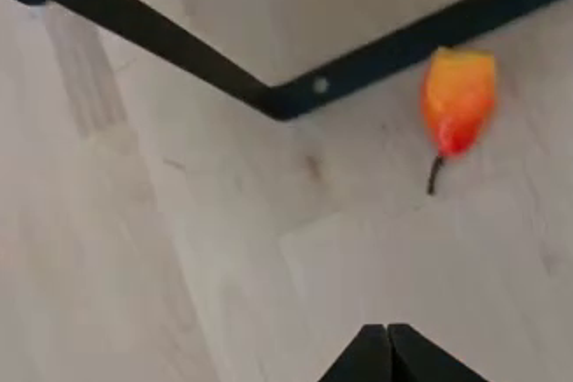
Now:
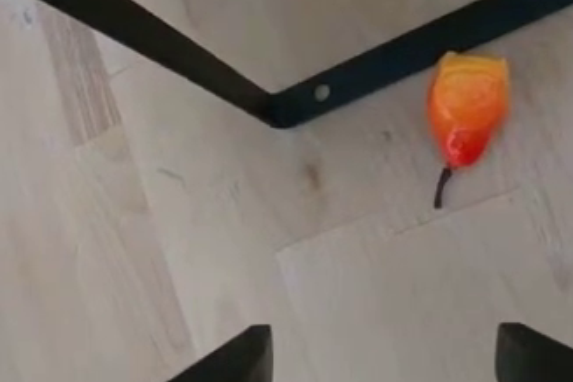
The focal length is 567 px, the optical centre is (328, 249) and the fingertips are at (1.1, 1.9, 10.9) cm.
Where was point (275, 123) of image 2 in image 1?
[276, 115]
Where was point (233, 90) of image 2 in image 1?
[235, 84]
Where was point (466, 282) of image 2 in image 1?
[459, 265]
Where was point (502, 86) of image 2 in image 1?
[490, 79]
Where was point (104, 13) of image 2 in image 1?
[119, 17]
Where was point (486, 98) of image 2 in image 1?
[475, 90]
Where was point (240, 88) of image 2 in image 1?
[242, 82]
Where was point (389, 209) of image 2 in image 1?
[386, 196]
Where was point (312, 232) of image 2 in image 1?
[313, 218]
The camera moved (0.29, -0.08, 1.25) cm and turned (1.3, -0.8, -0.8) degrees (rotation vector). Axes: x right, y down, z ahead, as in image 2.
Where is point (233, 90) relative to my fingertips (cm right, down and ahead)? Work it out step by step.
Match in image 1: (235, 84)
Lens distortion: small, but the parallax is too slight for a reliable depth
Depth: about 18.1 cm
Right of the camera = (x - centre x) * depth / focal length = (233 - 328) * 18.1 / 567 = -3.0 cm
Down from the camera = (y - centre y) * depth / focal length = (90 - 249) * 18.1 / 567 = -5.1 cm
From the fingertips = (right, down, depth) - fingertips = (-3.0, -5.1, 18.1) - (1.1, 1.9, 10.9) = (-4.1, -7.0, 7.2) cm
Between the fingers? no
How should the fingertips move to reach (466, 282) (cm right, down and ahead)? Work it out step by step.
Match in image 1: (459, 265)
Lens distortion: small
Without the rotation = (459, 265) rotated by (-1.3, 0.8, 0.8) degrees = (467, 280)
Disparity in y = 280 - 282 = -2 px, too small to triangulate
Depth: about 19.7 cm
Right of the camera = (x - centre x) * depth / focal length = (466 - 328) * 19.7 / 567 = 4.8 cm
Down from the camera = (y - centre y) * depth / focal length = (282 - 249) * 19.7 / 567 = 1.1 cm
From the fingertips = (right, down, depth) - fingertips = (4.8, 1.1, 19.7) - (1.1, 1.9, 10.9) = (3.7, -0.8, 8.8) cm
Between the fingers? no
